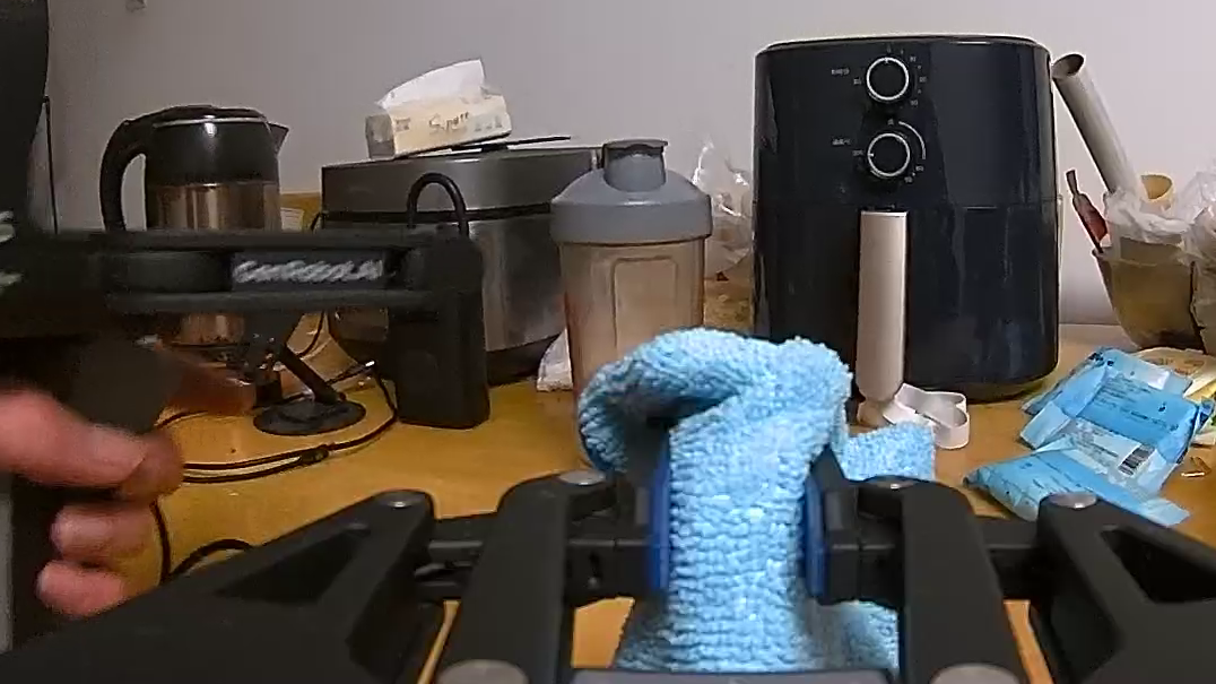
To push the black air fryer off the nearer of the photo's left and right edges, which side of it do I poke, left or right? Left.
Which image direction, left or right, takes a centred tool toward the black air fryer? Right.
